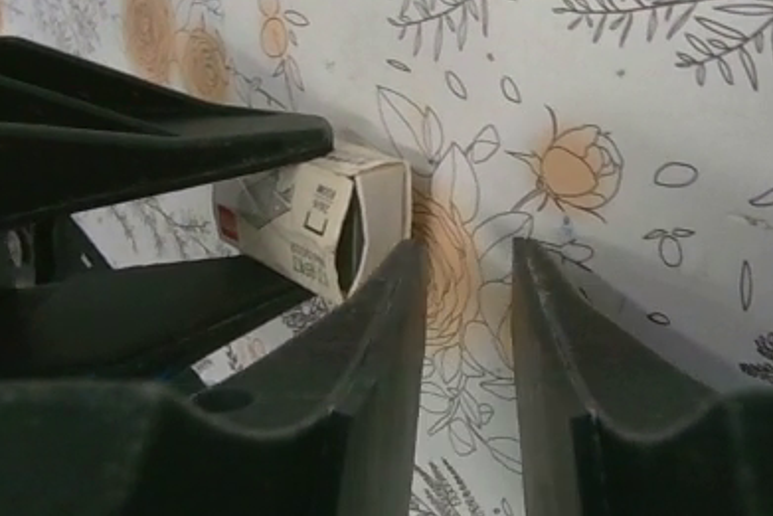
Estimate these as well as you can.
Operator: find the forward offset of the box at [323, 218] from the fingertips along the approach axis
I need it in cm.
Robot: Estimated 1.5 centimeters.
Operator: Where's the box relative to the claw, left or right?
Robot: The answer is left.
